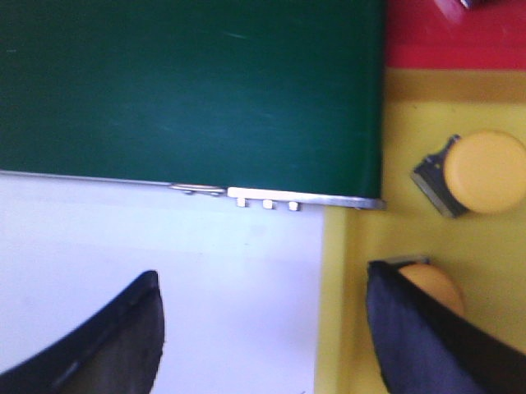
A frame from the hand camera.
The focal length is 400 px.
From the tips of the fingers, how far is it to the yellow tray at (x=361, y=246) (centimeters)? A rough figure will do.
17
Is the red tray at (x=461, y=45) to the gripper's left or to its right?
right
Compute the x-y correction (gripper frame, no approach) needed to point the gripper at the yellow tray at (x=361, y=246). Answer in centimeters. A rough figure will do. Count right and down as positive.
(6, 6)
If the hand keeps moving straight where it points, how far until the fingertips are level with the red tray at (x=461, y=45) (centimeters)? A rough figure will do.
15
